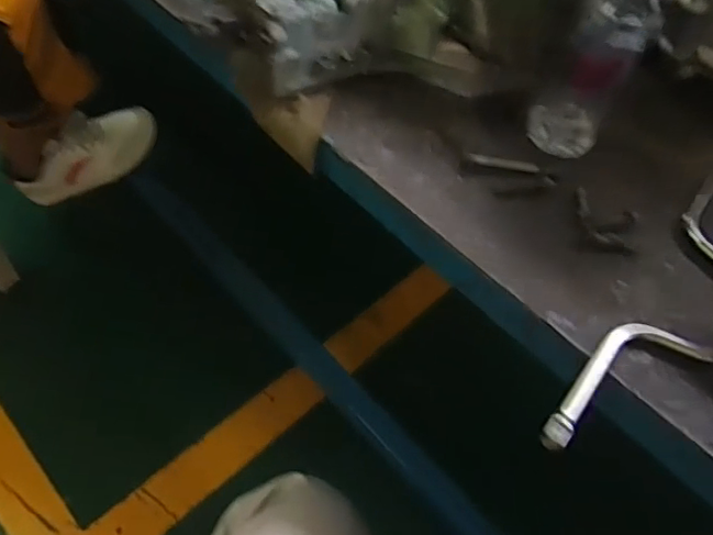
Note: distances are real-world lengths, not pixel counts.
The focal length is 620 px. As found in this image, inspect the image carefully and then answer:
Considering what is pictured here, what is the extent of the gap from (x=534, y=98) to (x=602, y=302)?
24.6 centimetres

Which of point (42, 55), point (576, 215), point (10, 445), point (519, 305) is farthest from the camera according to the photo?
point (10, 445)

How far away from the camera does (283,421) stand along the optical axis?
113.0 cm

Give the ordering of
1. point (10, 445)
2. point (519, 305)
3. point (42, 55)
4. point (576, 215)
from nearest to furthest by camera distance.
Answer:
point (519, 305) → point (576, 215) → point (42, 55) → point (10, 445)

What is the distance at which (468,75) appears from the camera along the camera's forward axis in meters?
0.656

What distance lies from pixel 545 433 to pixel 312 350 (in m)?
0.657

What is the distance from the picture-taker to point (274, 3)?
567mm

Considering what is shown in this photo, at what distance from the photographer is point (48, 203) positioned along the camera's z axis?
1109mm

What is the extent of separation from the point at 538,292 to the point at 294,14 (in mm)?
340

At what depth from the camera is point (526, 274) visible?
1.763ft

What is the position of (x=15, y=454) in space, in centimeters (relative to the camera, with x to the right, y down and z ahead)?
(-59.2, 32.4, 106.7)

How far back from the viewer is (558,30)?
0.641 meters

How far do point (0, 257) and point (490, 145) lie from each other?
98.9cm

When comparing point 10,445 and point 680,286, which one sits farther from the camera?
point 10,445

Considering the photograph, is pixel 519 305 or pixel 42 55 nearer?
pixel 519 305

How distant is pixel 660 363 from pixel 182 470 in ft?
2.796

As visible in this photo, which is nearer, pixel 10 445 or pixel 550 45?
pixel 550 45

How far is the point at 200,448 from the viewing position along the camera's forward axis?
3.659 feet

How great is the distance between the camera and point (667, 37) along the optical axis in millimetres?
648

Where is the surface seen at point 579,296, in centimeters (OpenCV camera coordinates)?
(18.8, 2.4, 52.7)

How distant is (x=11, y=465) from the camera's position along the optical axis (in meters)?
1.056

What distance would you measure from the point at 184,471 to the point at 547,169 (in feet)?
2.686

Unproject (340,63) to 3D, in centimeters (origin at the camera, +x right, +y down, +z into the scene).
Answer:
(-1.7, -21.0, 62.6)
